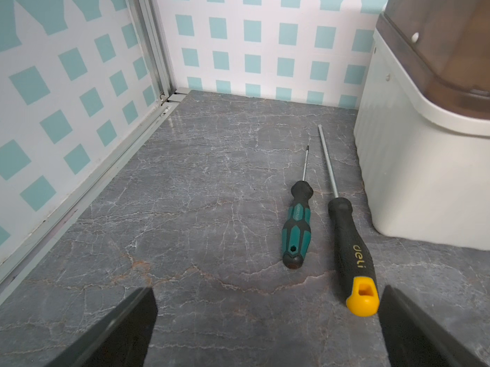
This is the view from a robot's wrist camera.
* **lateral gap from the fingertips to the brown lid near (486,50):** right by 0.108 meters
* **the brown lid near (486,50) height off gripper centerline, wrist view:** up by 0.085 meters
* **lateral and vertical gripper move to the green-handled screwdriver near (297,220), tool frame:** right by 0.029 meters / down by 0.045 meters
